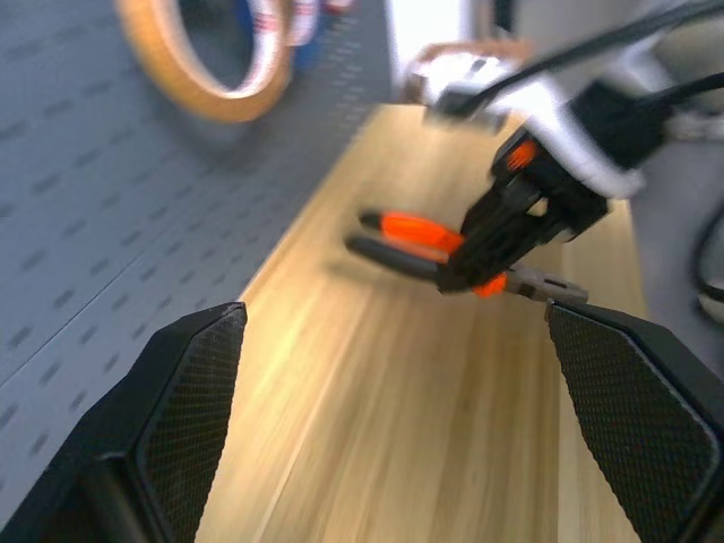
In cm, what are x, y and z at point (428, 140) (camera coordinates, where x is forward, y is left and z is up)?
(50.2, -7.3, 15.0)

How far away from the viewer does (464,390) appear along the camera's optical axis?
261mm

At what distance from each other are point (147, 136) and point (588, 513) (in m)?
0.292

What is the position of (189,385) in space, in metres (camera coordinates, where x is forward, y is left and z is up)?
(0.071, 0.028, -0.018)

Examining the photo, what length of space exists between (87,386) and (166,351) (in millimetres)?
196

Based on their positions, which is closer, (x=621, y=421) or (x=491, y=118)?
(x=621, y=421)

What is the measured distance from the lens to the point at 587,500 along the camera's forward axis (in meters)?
0.211

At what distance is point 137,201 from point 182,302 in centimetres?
7.2

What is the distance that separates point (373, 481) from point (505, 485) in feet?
0.215

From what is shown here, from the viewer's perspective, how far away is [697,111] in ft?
0.593

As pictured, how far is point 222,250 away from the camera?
0.312 m

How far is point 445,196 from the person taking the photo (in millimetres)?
418

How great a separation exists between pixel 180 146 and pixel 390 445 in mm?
209

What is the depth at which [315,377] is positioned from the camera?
28.0 cm

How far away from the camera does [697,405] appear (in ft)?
0.202

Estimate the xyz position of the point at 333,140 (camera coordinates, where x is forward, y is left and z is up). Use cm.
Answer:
(45.6, 3.0, 13.6)

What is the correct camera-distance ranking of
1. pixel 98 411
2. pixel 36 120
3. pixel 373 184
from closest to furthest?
pixel 98 411 < pixel 36 120 < pixel 373 184

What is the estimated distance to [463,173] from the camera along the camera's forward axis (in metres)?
0.444

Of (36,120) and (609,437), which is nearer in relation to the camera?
(609,437)

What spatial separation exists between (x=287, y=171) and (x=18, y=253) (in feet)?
0.730

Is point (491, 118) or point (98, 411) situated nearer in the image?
point (98, 411)

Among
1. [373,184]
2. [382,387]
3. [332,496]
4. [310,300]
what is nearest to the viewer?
[332,496]

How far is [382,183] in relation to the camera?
0.443 m
